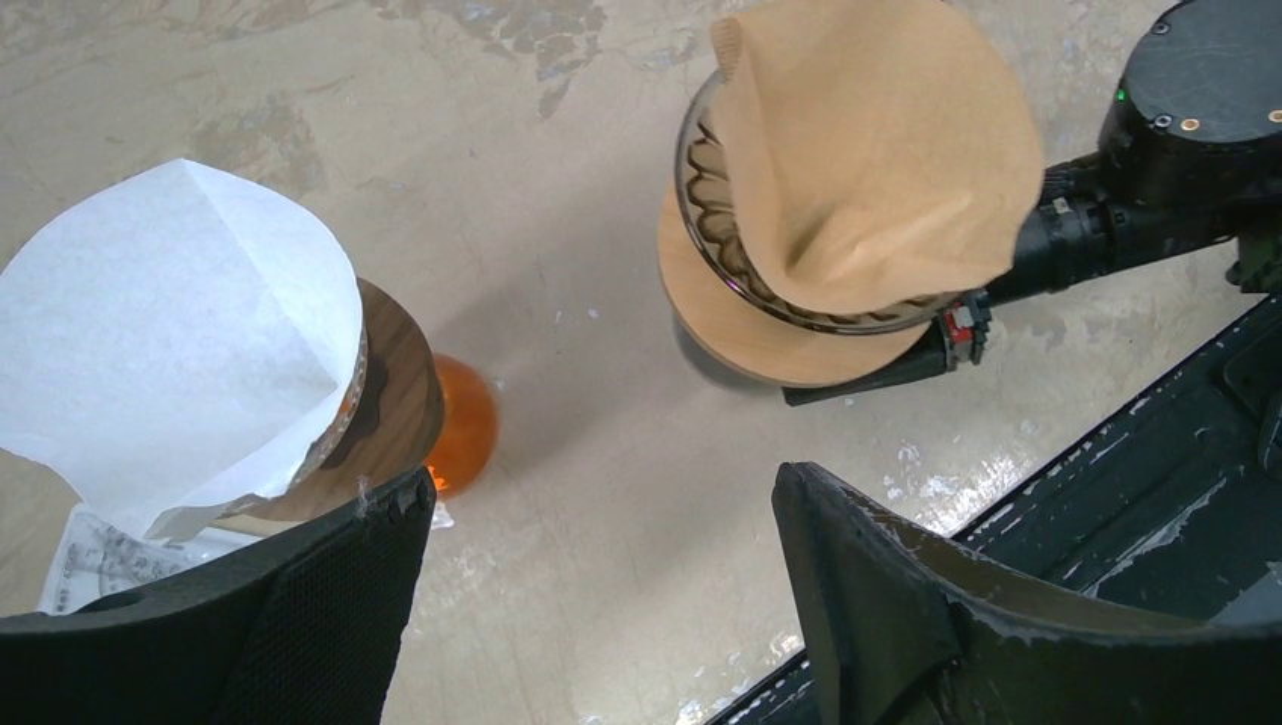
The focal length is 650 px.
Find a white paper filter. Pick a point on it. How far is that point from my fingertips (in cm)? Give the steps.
Where the fingertips would meet: pixel (616, 478), depth ≈ 14.8 cm
White paper filter: pixel (180, 298), depth ≈ 20.3 cm
Forward = object depth - fingertip depth = 20.3 - 14.8 = 5.5 cm
Right of the fingertips ≈ -14.1 cm
Down from the fingertips ≈ -4.7 cm
Straight-line distance = √(forward² + right² + down²) = √(5.5² + (-14.1)² + (-4.7)²) = 15.8 cm
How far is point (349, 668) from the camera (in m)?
0.11
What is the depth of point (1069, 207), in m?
0.28
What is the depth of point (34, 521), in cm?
37.7
